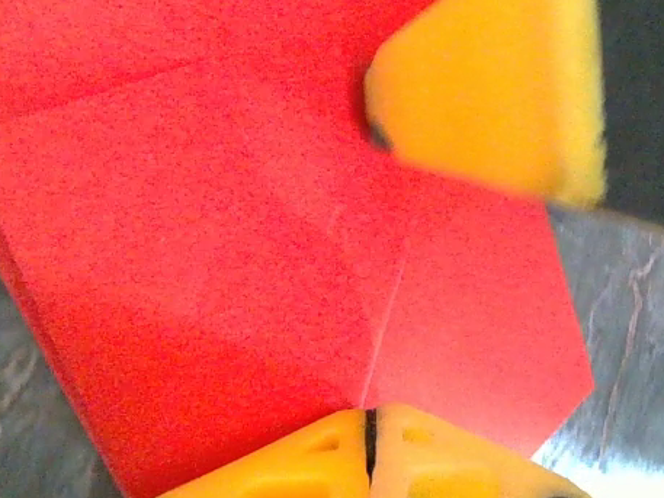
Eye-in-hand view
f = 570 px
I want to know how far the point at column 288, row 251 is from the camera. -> 3.4 in.
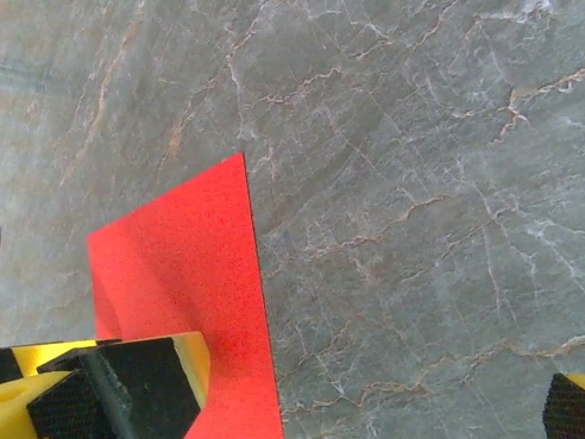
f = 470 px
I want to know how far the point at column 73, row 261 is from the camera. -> 15.0 in.
